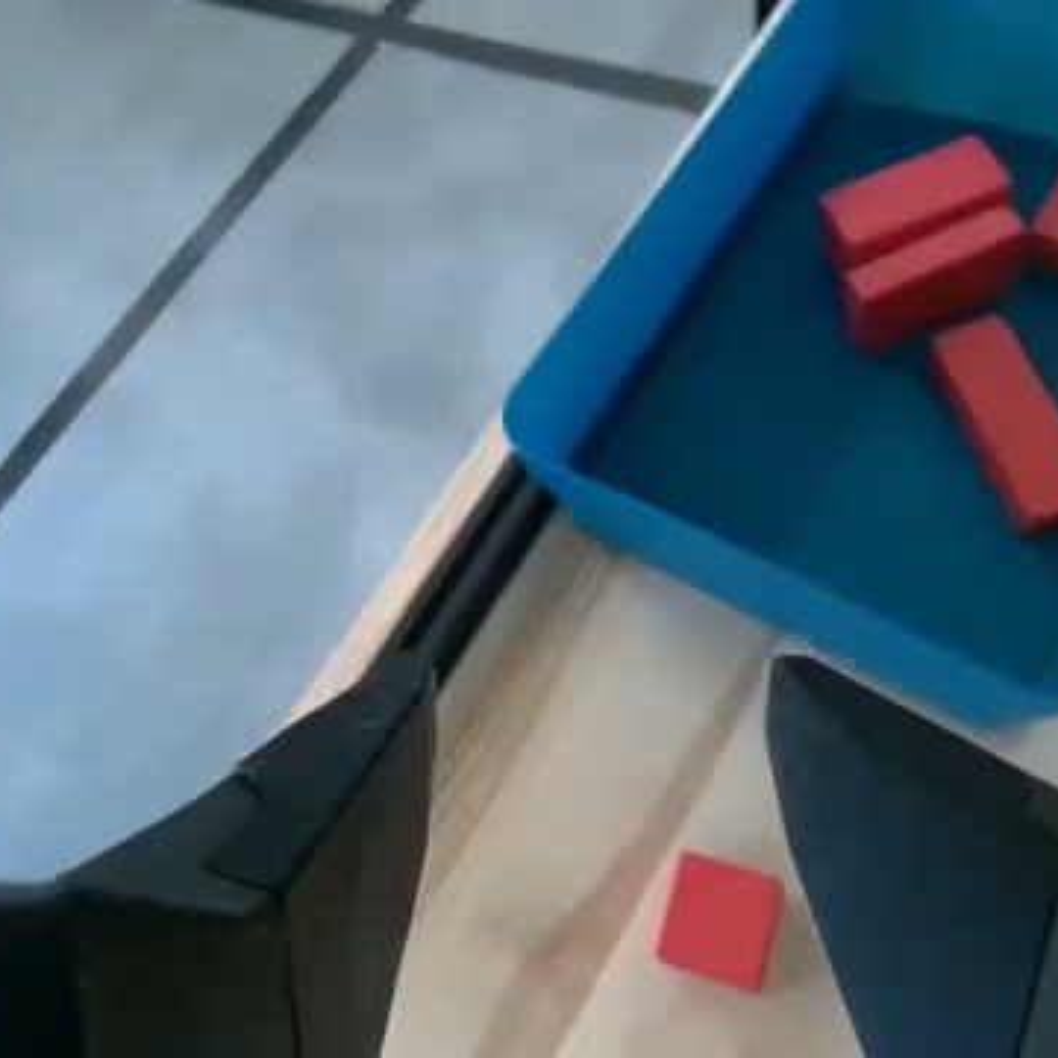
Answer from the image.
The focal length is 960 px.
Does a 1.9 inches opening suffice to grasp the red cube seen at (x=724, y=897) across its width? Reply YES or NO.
YES.
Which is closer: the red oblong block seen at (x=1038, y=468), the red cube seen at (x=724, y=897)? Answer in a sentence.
Pretty sure it's the red cube.
